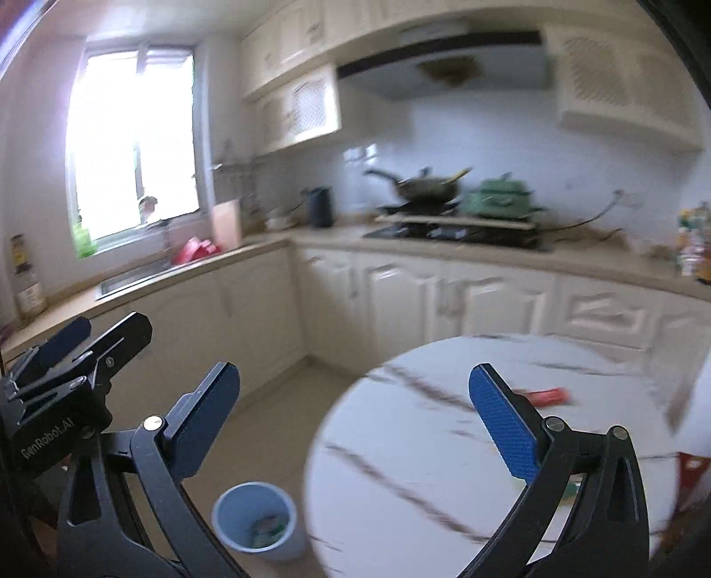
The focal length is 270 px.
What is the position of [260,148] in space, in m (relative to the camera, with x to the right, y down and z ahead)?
(-0.660, -0.980, 1.717)

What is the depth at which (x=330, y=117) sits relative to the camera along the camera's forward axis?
1.314 m

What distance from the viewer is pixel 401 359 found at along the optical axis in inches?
18.68

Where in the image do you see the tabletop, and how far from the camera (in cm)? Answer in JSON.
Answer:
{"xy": [422, 444], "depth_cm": 29.2}

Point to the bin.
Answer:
(255, 520)

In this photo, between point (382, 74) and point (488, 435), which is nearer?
point (488, 435)

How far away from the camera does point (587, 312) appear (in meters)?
0.644

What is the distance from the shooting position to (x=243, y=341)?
4.071ft

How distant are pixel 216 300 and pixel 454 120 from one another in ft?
4.772

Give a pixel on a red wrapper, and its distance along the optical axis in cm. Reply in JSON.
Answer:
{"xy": [549, 395], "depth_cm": 30.8}

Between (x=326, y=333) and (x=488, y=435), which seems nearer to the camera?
(x=488, y=435)

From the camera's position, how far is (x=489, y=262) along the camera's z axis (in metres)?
0.821

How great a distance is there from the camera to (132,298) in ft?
2.528

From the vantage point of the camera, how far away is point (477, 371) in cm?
10.4

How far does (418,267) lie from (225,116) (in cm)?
167.5

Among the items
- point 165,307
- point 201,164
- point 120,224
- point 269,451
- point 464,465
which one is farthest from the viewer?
point 201,164

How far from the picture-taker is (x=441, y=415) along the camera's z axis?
33.6 cm

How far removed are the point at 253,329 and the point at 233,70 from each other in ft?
6.085

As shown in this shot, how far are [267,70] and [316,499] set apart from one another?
203.3 centimetres

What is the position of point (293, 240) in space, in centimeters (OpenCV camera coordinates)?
(-30.1, -22.7, 135.4)
